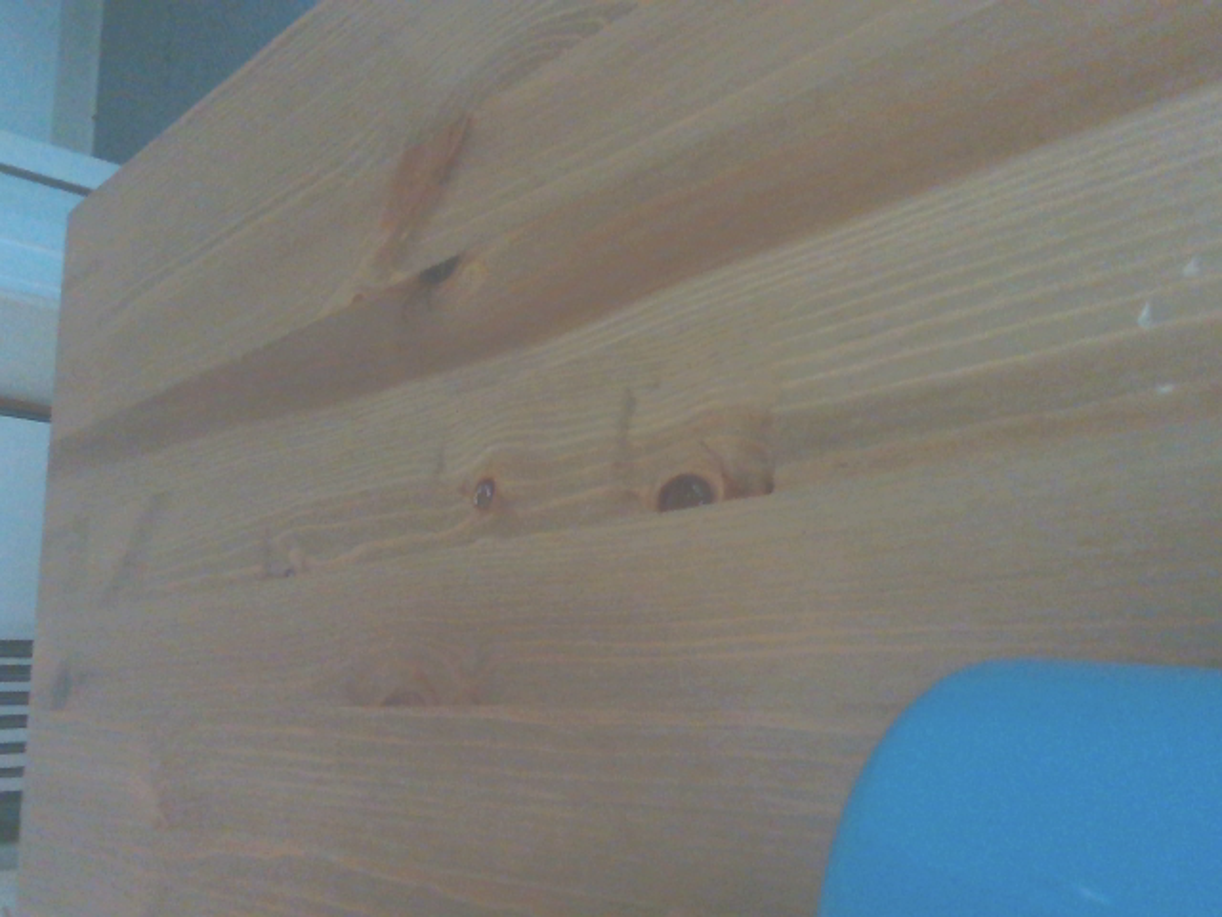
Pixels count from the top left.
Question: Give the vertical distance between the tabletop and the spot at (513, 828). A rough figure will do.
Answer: 0 cm

